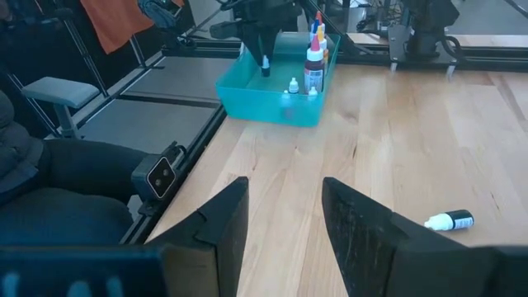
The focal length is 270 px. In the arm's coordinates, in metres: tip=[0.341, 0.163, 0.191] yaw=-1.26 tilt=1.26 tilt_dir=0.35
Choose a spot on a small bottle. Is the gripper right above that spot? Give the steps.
Small bottle: at (454, 219)
Where the gripper would land: below the image
Error right in the image ≈ 0.180 m
Error up in the image ≈ 0.102 m
Image right, in the arm's axes = (cos(yaw), sin(yaw)) = (cos(-1.26), sin(-1.26)) = (0.306, -0.952)
Image up, in the arm's axes = (-sin(yaw), cos(yaw)) = (0.952, 0.306)
Move = error right × image right + error up × image up = 0.180 × (0.306, -0.952) + 0.102 × (0.952, 0.306) = (0.152, -0.140) m
Goal = tip + move = (0.341, 0.163) + (0.152, -0.140) = (0.493, 0.023) m
Length of the move = √(0.152² + (-0.140)²) = 0.207 m
Lined up (within 0.02 m)? 0.207 ≥ 0.02, so no
